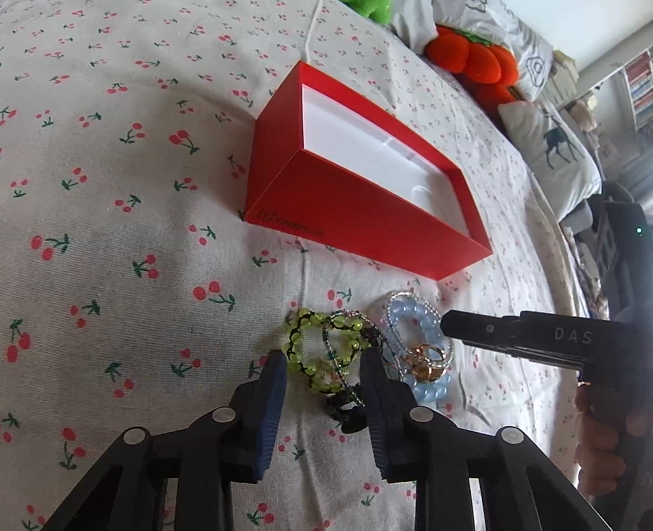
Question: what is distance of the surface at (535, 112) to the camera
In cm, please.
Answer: ~67.6 cm.

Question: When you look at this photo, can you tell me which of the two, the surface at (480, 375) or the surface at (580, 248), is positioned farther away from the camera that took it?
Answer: The surface at (580, 248).

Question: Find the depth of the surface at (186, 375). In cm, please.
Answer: ~10.9 cm.

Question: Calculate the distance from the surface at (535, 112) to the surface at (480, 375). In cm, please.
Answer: ~91.1 cm.

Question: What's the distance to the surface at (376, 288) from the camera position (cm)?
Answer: ~19.7 cm.

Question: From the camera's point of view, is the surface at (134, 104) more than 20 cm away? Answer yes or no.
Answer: No.

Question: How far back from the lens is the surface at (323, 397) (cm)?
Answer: ~14.3 cm.

